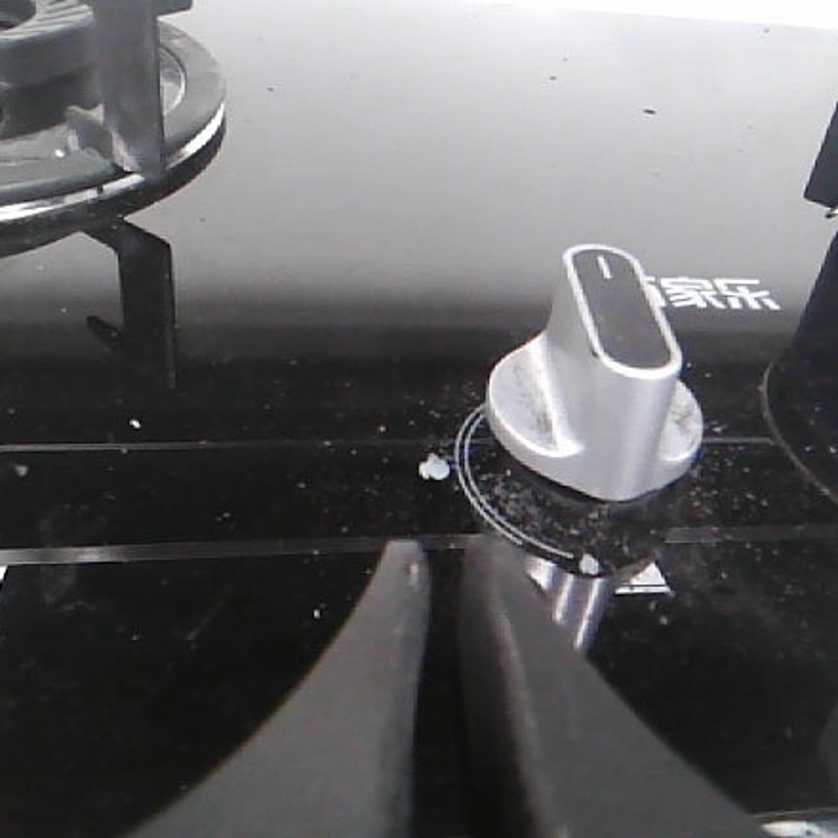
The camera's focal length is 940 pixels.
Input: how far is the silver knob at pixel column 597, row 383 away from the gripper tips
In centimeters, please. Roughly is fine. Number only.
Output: 6
